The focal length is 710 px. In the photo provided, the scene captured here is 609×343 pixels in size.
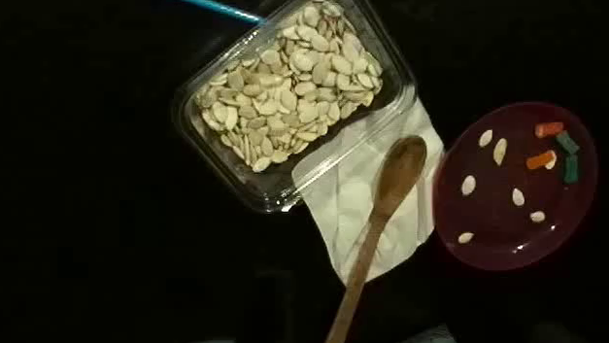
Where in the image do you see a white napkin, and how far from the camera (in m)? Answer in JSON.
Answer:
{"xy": [346, 198], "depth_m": 0.705}

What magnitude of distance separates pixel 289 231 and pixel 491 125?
23.0cm

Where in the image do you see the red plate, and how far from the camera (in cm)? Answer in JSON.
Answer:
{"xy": [492, 237], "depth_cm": 77.1}

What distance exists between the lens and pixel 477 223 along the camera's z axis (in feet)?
2.49

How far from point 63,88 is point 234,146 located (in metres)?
0.15

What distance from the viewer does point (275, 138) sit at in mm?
650

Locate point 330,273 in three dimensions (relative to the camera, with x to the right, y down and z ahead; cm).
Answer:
(2.7, 10.5, 72.7)

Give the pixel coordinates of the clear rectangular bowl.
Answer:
(271,186)

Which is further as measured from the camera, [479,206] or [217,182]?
[479,206]

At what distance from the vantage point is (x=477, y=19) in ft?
2.21

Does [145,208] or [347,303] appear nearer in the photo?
[145,208]

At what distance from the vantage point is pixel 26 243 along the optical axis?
2.131ft

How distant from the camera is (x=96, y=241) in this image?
26.08 inches

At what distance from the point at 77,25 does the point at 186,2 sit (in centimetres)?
9.0

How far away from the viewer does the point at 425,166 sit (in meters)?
0.71

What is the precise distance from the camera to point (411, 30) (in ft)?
2.17

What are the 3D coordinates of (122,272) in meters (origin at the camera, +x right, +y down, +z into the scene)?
(-0.171, 0.096, 0.678)

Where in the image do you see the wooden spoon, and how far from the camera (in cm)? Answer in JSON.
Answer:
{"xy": [399, 176], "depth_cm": 70.6}

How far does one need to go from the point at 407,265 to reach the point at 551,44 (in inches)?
10.49

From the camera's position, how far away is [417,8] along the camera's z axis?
0.66 metres
